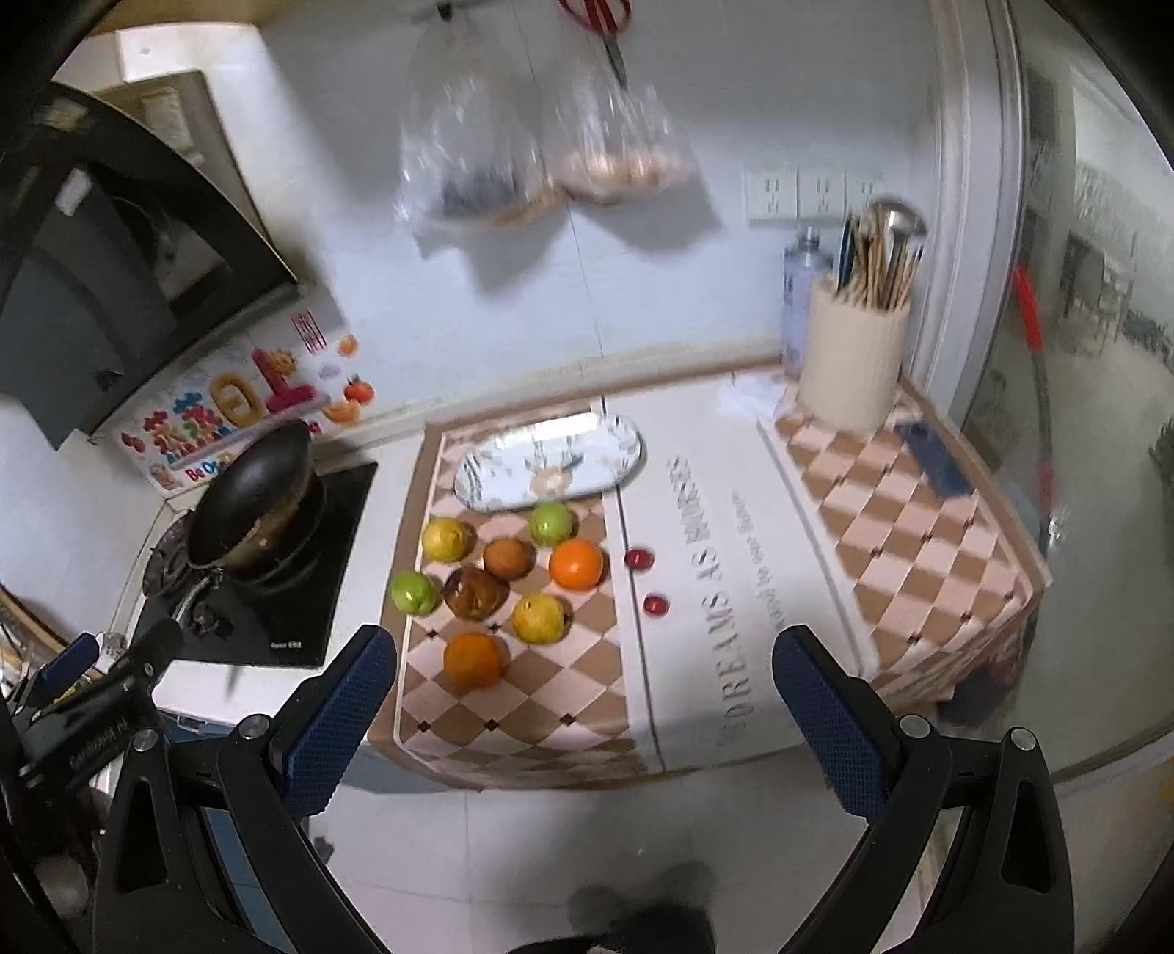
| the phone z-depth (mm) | 512 |
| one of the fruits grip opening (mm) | 66 |
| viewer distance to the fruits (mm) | 502 |
